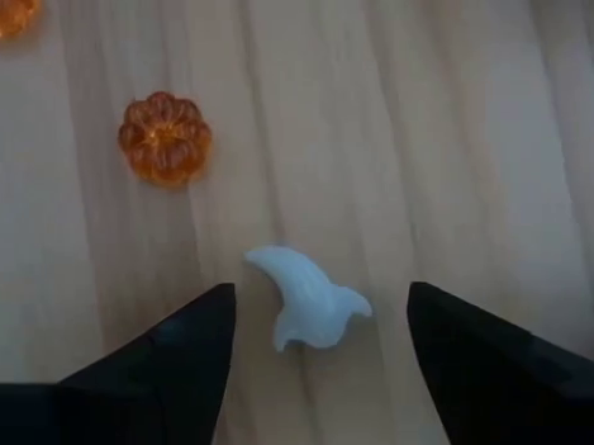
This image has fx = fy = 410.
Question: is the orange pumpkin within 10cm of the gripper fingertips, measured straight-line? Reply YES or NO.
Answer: YES

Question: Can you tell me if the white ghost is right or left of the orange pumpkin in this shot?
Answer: right

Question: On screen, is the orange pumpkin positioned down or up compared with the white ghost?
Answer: up

